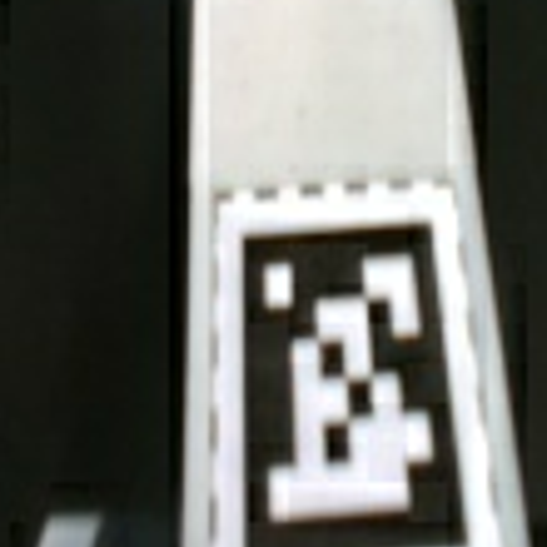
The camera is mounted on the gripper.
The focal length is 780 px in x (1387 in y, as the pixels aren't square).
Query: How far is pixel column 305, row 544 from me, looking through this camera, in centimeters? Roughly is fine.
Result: Pixel column 305, row 544 sits about 7 cm away.
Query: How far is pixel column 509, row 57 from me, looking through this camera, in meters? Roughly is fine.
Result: 0.14 m or so.
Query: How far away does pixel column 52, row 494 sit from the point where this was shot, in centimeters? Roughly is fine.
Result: Close to 12 cm.
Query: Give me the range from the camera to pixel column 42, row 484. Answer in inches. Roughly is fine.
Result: The camera is 5 in from pixel column 42, row 484.
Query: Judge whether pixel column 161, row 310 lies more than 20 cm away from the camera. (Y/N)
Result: N
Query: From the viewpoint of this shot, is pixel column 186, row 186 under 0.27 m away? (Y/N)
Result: Y
